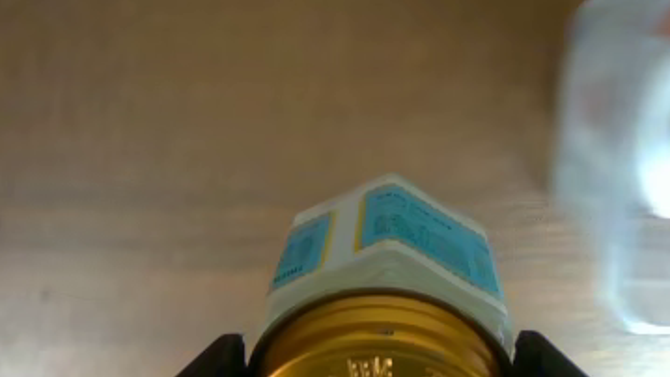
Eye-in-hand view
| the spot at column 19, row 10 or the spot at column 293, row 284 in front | the spot at column 293, row 284 |
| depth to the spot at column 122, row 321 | 13.5in |
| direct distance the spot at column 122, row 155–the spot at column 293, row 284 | 9.8in |
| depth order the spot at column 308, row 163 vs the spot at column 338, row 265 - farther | the spot at column 308, row 163 |
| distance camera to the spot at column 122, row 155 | 12.4in |
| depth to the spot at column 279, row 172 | 12.4in |
